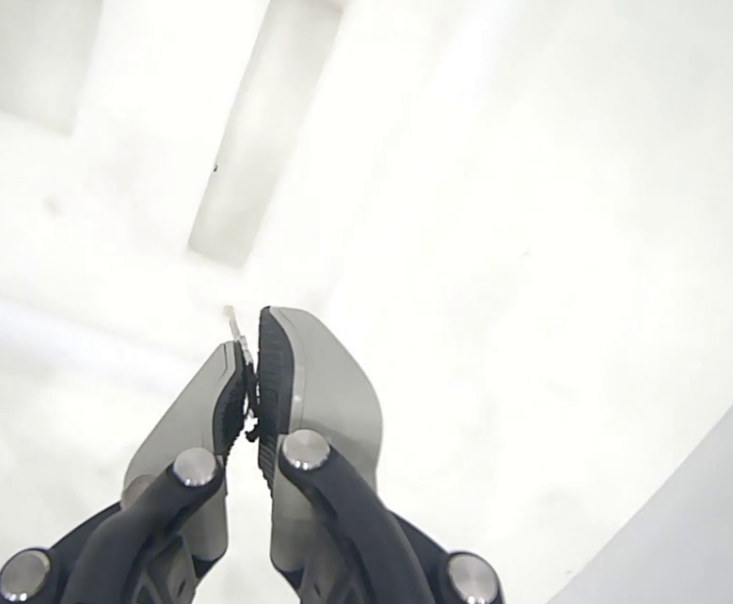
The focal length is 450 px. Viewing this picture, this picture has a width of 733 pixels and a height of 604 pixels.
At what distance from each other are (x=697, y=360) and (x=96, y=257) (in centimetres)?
31.8

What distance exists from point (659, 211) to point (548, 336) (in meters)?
0.076

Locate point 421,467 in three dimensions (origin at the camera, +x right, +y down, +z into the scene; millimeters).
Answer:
(29, 95, 261)

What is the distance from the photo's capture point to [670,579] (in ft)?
4.404

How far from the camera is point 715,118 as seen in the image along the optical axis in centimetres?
23.0

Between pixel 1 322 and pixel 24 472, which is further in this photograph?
pixel 24 472

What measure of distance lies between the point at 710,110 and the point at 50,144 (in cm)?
28.6

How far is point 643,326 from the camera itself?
26.0 centimetres

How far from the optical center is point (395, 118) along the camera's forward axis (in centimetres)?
19.6

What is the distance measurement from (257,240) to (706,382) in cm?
26.5

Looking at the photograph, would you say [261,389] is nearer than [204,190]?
Yes

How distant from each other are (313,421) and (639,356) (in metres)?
0.235

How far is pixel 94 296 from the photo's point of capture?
0.185 metres

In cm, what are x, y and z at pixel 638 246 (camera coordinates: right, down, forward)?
(12.8, -2.6, 24.3)

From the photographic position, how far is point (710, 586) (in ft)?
4.582

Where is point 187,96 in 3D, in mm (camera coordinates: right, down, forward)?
(-71, -82, 171)

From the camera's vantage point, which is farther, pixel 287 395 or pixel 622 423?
pixel 622 423

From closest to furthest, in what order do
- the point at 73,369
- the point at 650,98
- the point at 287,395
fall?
the point at 287,395 < the point at 73,369 < the point at 650,98

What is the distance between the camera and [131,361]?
7.84 inches

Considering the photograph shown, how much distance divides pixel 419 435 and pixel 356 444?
17.0 centimetres

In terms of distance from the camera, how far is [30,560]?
0.059 meters

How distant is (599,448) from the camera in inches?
11.21

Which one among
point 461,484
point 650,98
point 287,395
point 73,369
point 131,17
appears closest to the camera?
point 287,395
